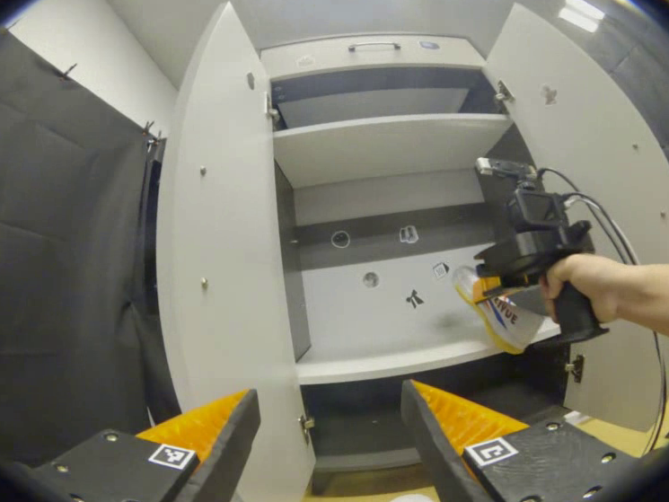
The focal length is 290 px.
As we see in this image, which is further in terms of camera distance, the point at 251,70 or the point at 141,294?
the point at 141,294

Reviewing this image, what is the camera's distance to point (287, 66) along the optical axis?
52.0cm

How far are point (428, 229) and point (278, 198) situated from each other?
0.369 metres

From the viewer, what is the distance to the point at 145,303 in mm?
831

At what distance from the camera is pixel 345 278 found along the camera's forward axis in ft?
2.167

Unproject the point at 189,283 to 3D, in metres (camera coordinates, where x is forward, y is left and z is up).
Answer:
(0.174, 0.096, -0.025)

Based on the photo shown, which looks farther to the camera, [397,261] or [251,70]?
[397,261]

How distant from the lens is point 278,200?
0.514m

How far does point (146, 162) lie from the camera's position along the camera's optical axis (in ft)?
3.398

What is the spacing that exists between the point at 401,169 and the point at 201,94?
0.551 metres

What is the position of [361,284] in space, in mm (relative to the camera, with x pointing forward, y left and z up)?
(656, -62, -87)

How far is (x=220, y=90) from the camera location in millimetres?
252

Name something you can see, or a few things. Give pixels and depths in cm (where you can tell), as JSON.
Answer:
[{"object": "shoe", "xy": [506, 321]}, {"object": "shelf", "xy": [382, 358], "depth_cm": 43.2}]

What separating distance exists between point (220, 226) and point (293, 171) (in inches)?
16.69

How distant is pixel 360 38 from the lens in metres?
0.533

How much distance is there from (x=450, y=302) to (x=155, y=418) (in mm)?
1051

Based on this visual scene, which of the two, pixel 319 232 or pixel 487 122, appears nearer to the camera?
pixel 487 122

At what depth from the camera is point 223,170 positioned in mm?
254
